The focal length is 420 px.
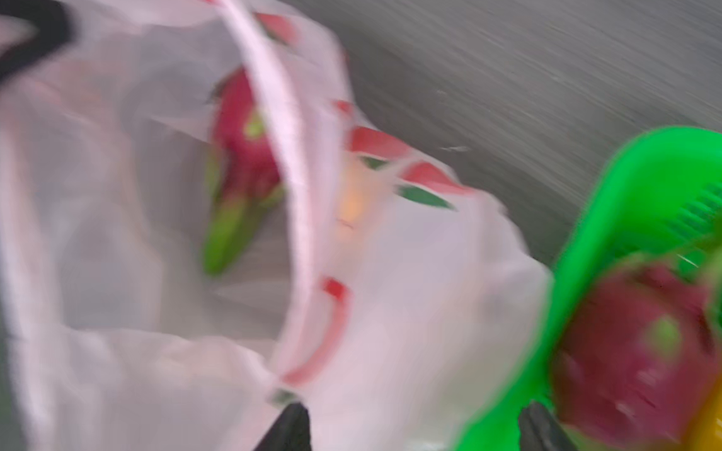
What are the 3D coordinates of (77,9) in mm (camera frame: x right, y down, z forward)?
(-125, -92, 200)

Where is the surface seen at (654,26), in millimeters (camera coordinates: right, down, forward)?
(304, -192, 383)

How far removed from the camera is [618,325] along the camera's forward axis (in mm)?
234

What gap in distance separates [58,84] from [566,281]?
273mm

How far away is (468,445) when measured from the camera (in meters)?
0.213

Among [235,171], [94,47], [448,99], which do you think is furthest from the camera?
[448,99]

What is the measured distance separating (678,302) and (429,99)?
25.1 cm

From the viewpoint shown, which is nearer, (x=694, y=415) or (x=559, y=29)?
(x=694, y=415)

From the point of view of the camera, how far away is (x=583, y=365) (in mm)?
237

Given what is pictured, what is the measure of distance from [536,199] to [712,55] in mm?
245

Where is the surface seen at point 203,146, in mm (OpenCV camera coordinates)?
(-114, -57, 330)

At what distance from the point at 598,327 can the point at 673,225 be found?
12.4 centimetres

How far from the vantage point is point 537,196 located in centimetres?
34.7

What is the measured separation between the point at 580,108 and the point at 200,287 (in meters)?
0.357

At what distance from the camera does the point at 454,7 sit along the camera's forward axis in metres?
0.415

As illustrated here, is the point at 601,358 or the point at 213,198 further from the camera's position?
the point at 213,198

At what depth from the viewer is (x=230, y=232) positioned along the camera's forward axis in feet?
1.109

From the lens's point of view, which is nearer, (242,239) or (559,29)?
(242,239)

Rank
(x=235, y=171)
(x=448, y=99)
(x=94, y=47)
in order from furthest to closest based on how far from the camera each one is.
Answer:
1. (x=448, y=99)
2. (x=235, y=171)
3. (x=94, y=47)

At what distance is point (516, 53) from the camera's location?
391mm

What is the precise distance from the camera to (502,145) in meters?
0.364

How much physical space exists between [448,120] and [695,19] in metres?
0.290

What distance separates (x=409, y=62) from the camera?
401 mm
